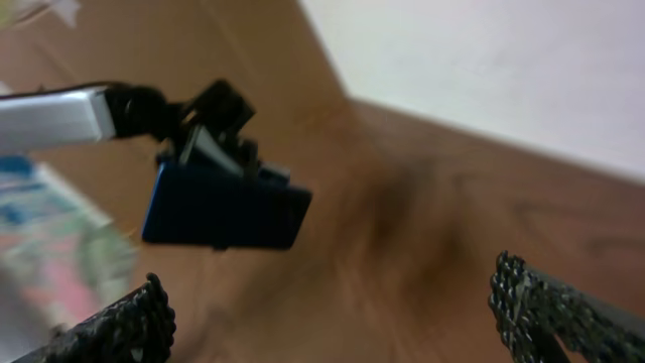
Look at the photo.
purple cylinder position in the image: Not in the image
camera range to the phone: 12.0 inches
the spot at pixel (329, 57) camera range: 40.2 inches
camera depth of the spot at pixel (392, 159): 26.1 inches
